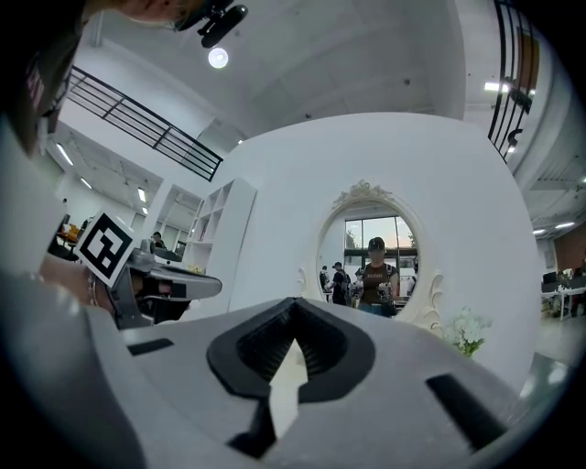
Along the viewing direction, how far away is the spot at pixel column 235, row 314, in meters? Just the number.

0.080

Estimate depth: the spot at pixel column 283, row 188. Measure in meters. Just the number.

1.110

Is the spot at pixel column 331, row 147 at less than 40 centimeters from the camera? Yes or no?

no

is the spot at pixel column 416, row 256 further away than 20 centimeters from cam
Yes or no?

yes

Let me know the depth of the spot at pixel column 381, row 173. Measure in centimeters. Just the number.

64.6

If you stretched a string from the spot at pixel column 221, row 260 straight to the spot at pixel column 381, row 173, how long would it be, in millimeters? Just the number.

1256

